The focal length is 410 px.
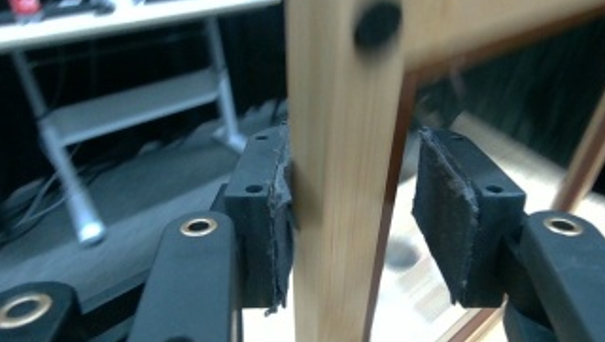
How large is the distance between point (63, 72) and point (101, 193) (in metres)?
0.525

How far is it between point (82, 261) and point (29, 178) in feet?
2.122

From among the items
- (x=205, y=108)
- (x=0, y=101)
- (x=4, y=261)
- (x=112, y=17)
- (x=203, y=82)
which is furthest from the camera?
(x=205, y=108)

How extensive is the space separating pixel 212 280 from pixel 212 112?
2347 mm

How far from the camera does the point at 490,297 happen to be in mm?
84

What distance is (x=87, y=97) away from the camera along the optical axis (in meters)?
1.818

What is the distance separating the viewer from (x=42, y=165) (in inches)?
73.07

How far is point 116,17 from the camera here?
1.346 m

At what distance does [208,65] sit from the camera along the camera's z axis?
2.062 metres

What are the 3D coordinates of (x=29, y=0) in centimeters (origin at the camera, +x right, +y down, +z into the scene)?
(-82.4, -51.5, 128.6)

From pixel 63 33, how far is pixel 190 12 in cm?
38.1

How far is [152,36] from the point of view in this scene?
1861mm

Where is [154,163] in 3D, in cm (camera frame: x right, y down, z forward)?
(-72.2, -3.7, 205.5)

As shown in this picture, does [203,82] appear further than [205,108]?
No

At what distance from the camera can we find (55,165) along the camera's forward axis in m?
1.708

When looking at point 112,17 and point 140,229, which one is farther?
point 140,229

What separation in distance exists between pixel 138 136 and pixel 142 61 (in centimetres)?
42.1

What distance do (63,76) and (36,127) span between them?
9.60 inches

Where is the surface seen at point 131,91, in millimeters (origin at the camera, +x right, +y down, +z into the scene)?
(-736, -344, 1820)

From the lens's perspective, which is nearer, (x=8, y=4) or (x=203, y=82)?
(x=8, y=4)

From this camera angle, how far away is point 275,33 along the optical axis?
2.319 metres

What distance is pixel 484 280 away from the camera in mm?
83

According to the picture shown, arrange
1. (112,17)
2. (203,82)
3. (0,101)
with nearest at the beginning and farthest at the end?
(112,17)
(0,101)
(203,82)
